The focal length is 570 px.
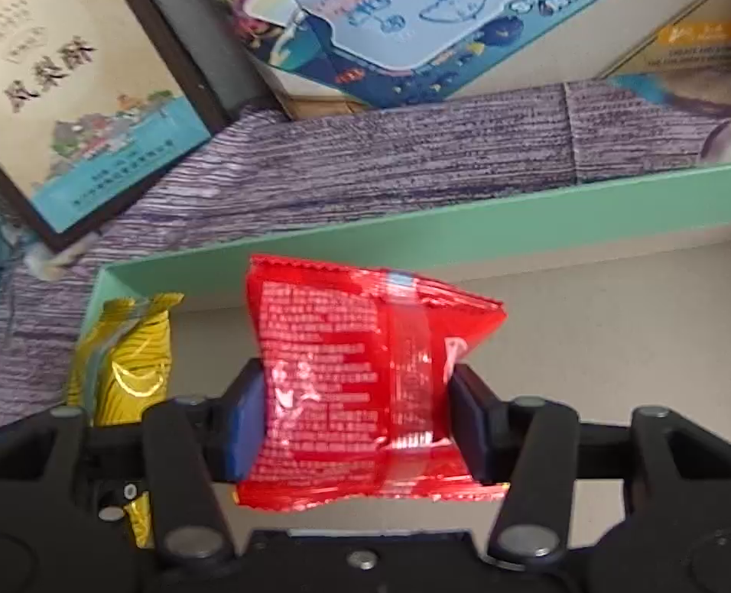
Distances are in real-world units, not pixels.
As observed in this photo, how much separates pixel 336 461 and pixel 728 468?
8.7 centimetres

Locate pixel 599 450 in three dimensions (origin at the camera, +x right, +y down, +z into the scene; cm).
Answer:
(4.0, 2.7, 9.0)

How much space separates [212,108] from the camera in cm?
36.1

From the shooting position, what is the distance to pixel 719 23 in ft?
0.787

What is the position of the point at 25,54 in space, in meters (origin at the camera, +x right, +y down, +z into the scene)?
(-0.218, -0.149, 0.292)

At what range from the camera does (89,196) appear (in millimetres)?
370

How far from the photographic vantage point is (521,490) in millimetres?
69

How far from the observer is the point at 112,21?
0.300m

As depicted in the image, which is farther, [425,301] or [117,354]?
[117,354]

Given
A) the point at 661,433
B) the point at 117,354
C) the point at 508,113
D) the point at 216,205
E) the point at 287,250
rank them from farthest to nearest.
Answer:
the point at 216,205, the point at 508,113, the point at 287,250, the point at 117,354, the point at 661,433

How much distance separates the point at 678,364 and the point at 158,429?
202 millimetres

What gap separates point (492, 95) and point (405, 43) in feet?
0.199

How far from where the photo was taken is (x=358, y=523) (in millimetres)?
222

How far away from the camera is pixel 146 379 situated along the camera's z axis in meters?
0.206

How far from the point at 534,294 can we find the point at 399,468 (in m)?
0.137

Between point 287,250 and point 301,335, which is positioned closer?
point 301,335

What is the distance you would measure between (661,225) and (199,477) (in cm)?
20.9

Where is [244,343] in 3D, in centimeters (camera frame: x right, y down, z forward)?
(-6.2, 2.5, 28.7)

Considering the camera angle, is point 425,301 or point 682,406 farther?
point 682,406

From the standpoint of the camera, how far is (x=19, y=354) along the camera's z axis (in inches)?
12.97

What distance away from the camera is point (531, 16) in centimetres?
26.2

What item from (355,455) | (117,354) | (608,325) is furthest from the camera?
(608,325)

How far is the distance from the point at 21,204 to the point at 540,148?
0.350m
